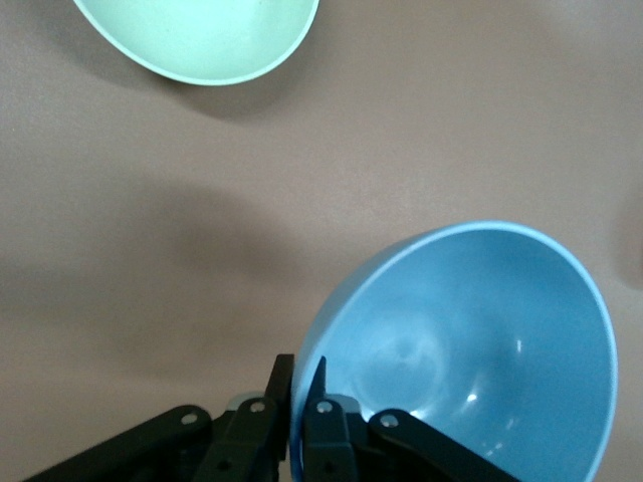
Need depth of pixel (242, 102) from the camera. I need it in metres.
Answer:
0.270
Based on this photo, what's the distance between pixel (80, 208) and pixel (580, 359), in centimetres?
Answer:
28.6
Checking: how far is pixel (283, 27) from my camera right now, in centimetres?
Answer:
23.6
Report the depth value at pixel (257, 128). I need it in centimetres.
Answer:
27.6
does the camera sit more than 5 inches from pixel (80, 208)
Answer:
yes
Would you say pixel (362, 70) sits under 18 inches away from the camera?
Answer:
yes
